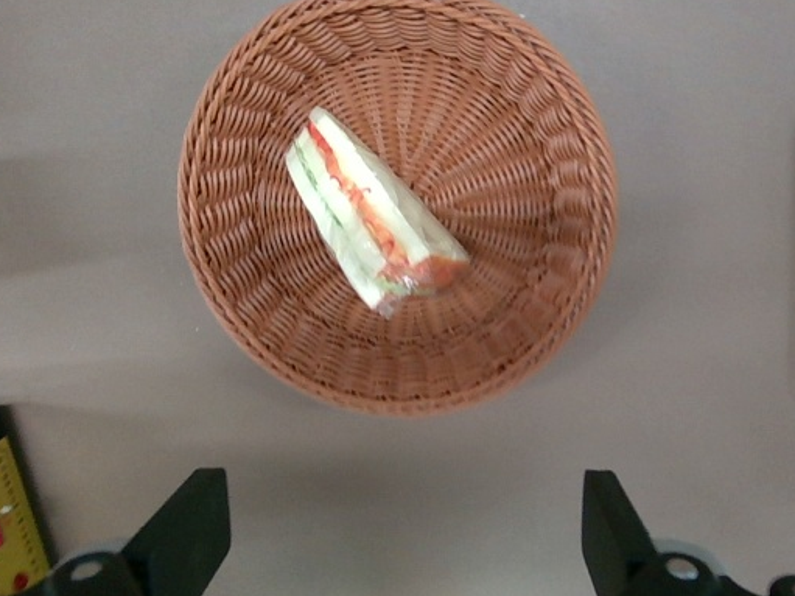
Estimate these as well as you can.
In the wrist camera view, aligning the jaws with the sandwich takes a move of 1.4 inches to the left and 2.4 inches up.
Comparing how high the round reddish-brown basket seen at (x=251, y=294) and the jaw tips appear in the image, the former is higher.
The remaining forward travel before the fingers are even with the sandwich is 7.9 inches.
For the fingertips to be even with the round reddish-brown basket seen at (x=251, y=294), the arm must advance 11.0 inches.
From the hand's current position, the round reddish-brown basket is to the left.
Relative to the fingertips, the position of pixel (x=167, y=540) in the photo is lower.
